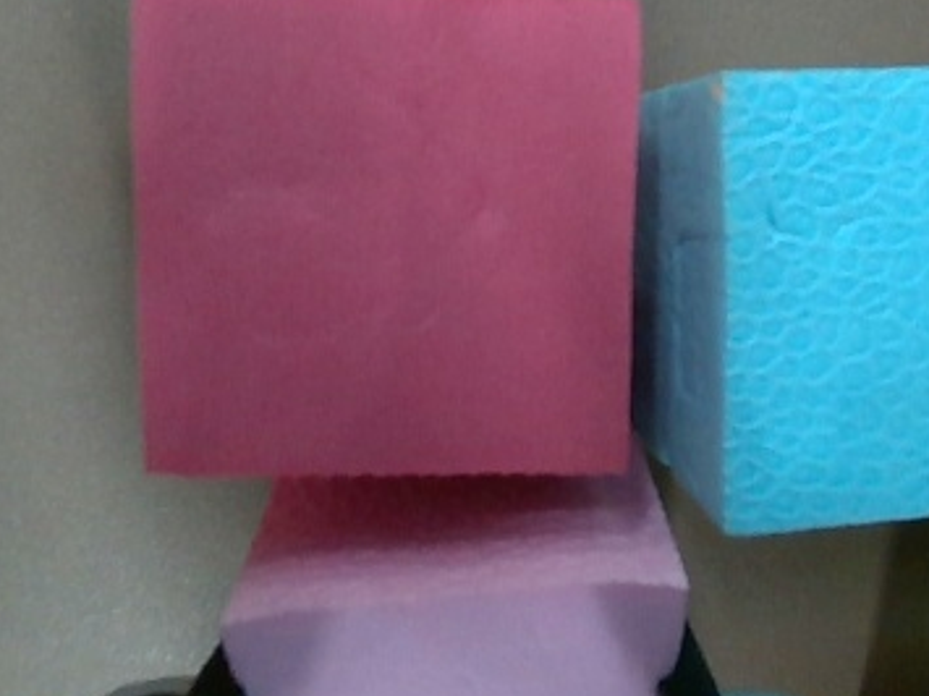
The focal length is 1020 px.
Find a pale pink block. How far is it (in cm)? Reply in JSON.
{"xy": [451, 650], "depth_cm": 12.3}
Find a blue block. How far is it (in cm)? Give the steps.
Location: (893, 278)
Edges: (896, 69), (909, 517)
Apparent span = sqrt((909 - 896)^2 + (517 - 69)^2) = 448 px
True span ≈ 5.6 cm
Depth = focal length * true span / apparent span = 1020 * 5.6 / 448 = 12.8 cm
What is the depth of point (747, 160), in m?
0.12
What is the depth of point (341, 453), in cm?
12.1
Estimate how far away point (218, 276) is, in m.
0.12
